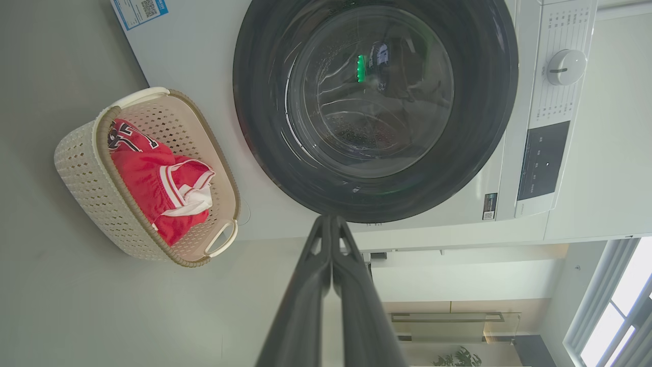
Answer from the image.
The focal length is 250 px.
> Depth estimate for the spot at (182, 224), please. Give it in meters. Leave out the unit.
0.343
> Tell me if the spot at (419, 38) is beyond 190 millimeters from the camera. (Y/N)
Y.
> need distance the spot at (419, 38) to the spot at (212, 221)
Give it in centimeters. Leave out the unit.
44.2
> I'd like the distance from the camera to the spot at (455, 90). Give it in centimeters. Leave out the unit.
37.2
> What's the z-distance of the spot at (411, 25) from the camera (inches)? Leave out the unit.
14.0
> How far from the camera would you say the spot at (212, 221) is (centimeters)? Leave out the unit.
43.0
